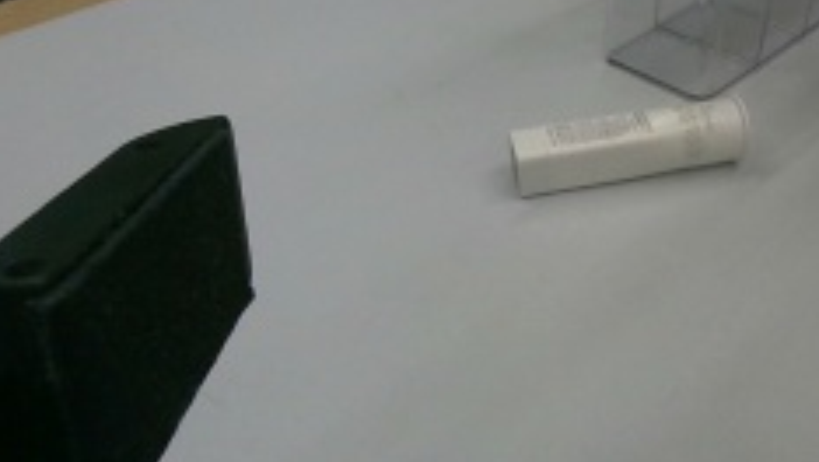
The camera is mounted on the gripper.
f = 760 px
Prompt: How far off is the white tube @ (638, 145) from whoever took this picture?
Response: 28.2 centimeters

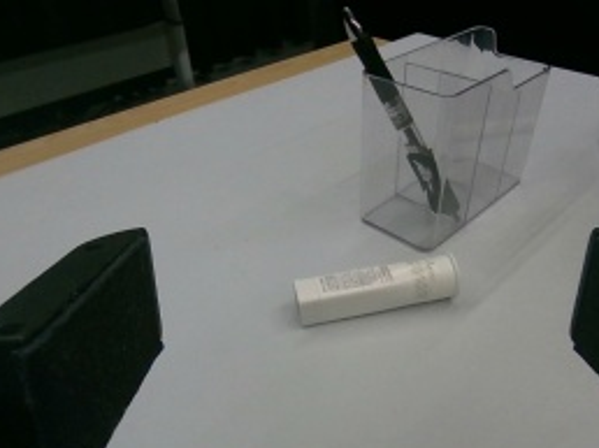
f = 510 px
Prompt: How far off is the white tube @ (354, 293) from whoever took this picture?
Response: 26.7 centimeters

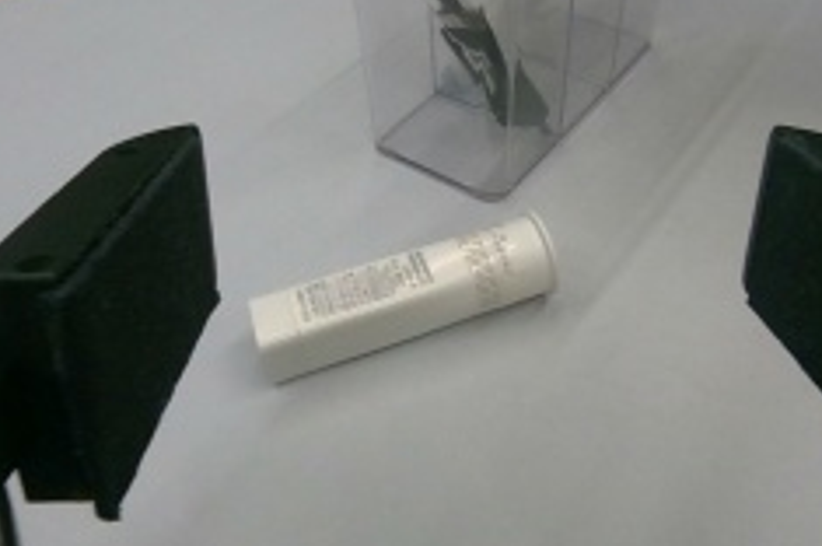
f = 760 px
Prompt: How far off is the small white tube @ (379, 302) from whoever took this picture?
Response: 21.4 centimeters

